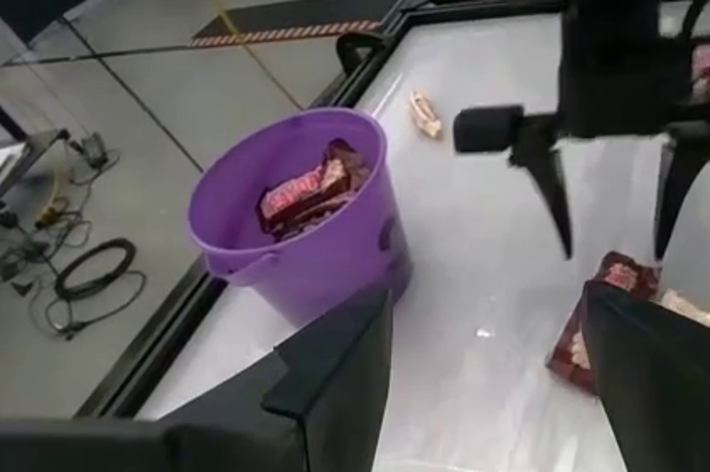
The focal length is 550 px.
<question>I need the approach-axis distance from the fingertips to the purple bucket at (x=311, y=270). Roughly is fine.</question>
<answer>21 cm.</answer>
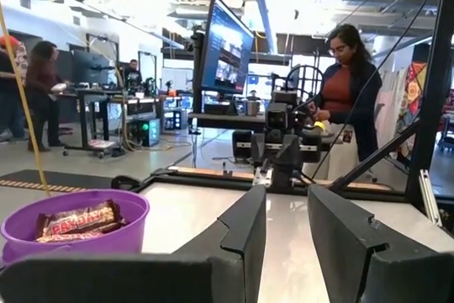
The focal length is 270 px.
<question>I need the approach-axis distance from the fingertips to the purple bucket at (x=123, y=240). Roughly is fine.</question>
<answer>15 cm.</answer>
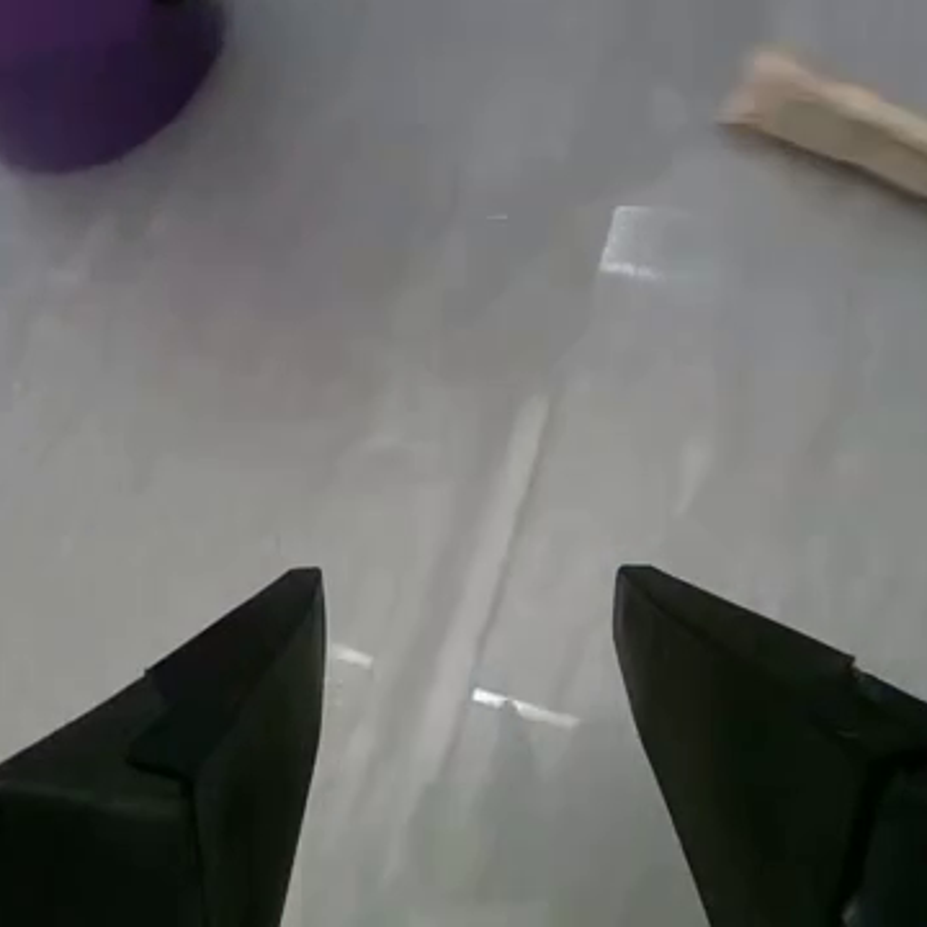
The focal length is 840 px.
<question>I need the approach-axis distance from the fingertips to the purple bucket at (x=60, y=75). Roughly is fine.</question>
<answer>19 cm.</answer>
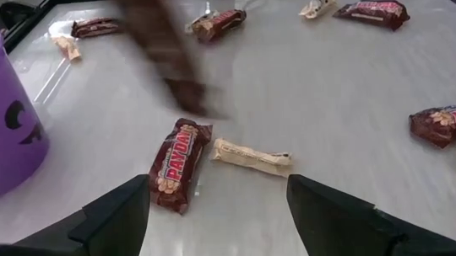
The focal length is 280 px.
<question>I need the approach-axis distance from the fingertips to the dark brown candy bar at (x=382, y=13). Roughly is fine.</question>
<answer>32 cm.</answer>
